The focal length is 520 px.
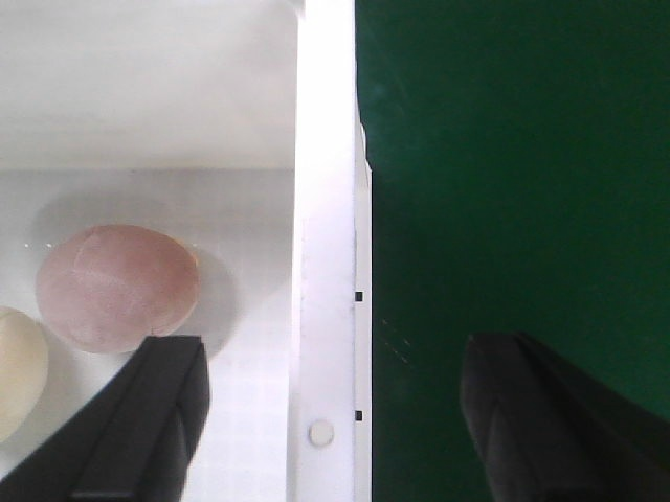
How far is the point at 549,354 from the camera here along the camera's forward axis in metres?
0.099

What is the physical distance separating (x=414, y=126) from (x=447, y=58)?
0.058 metres

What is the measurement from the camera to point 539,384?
0.307 ft

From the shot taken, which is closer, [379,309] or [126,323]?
[126,323]

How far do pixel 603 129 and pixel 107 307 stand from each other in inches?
13.47

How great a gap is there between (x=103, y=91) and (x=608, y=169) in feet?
1.049

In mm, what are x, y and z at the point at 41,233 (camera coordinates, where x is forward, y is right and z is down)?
(369, -207, 0)

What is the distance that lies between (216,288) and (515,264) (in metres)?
0.205

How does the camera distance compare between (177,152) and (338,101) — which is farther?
(177,152)

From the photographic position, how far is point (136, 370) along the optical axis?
0.312 feet

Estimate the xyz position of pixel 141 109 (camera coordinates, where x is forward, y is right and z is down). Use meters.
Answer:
(0.274, -0.101, -0.066)

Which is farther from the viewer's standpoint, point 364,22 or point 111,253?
point 364,22

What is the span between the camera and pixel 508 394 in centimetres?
9.2

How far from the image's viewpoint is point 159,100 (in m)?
0.264

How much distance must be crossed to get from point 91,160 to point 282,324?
0.174m

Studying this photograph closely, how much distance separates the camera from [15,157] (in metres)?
0.358

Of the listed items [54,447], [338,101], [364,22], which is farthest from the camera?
[364,22]

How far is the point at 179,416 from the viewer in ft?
0.300

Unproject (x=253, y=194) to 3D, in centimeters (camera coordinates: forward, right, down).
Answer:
(36.2, -5.6, -2.8)

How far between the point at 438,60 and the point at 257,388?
269 mm

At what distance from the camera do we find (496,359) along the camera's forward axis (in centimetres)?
10.0

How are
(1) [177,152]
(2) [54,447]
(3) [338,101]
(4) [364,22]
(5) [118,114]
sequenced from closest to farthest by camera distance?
1. (2) [54,447]
2. (3) [338,101]
3. (5) [118,114]
4. (1) [177,152]
5. (4) [364,22]

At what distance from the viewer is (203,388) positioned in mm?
109
